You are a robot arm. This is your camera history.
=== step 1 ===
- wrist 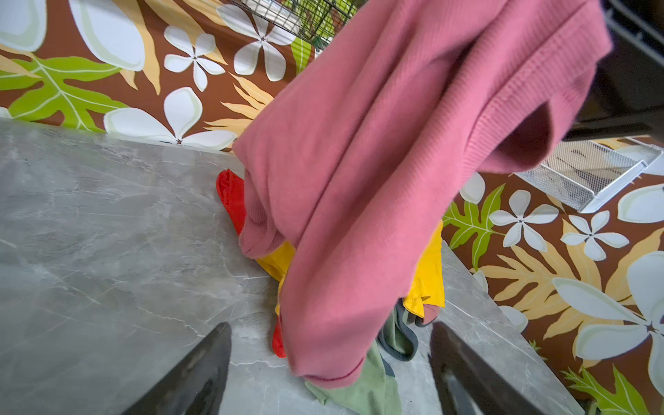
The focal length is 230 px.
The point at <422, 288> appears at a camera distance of 34.0 cm.
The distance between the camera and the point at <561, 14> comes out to 8.7 cm.
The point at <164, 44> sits 39.3 cm from the camera.
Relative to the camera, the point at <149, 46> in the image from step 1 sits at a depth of 38.7 cm.
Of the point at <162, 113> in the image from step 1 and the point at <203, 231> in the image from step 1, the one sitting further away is the point at <162, 113> in the image from step 1.
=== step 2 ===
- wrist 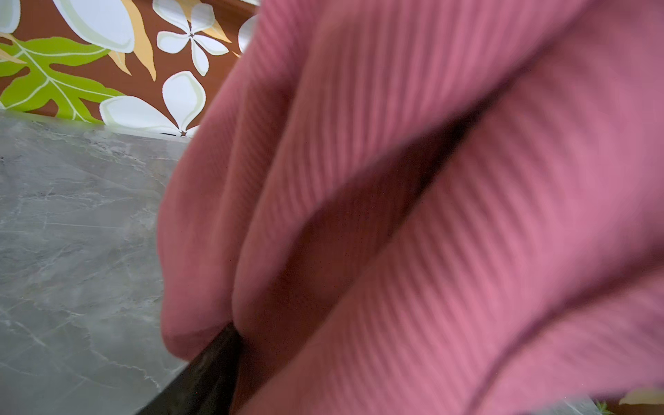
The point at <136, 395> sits 21.0 cm from the camera.
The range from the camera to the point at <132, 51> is 34.6 cm.
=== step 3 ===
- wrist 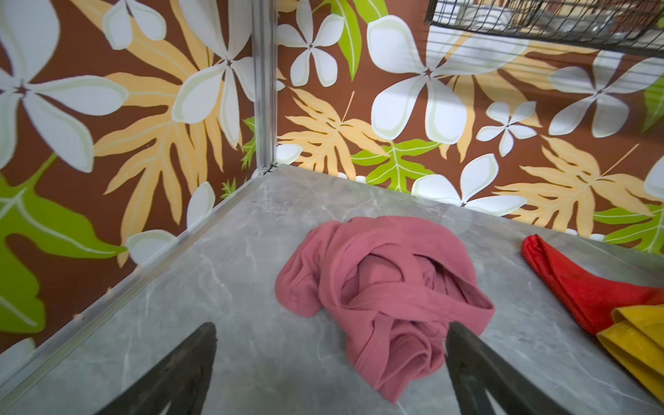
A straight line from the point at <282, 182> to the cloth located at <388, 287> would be 32.4 cm long.
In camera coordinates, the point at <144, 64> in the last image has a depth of 26.5 cm.
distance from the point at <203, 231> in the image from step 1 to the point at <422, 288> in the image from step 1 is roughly 34.5 cm
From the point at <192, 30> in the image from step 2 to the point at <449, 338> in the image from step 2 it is 46.8 cm.
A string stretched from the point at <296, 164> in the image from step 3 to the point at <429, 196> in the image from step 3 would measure 32.9 cm.
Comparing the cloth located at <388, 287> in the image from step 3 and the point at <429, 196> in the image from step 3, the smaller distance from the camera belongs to the cloth located at <388, 287> in the image from step 3.
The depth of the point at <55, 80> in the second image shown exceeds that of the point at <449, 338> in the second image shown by 30.1 cm.
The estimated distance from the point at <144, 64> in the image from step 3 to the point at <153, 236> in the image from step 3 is 20.8 cm.
